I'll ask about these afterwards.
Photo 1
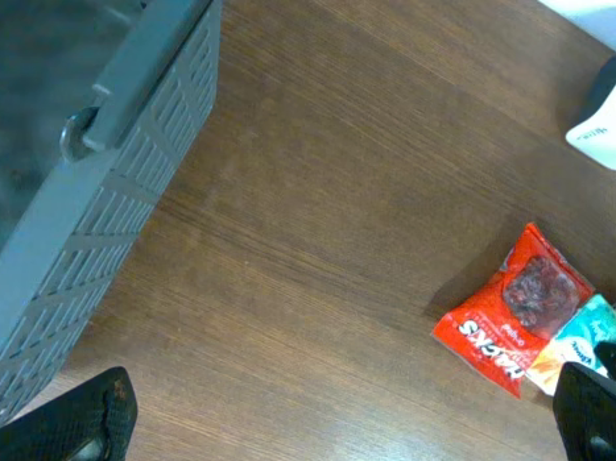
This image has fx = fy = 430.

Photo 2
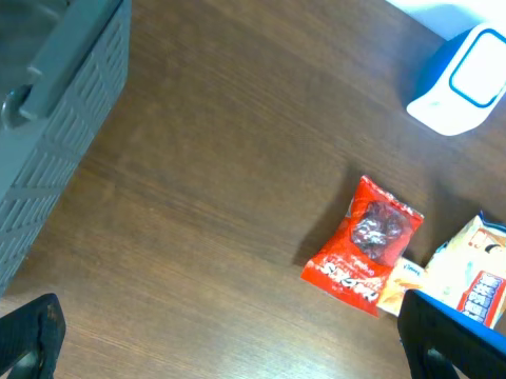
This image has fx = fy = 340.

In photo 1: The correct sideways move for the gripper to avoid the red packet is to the left.
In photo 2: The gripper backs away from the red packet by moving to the left.
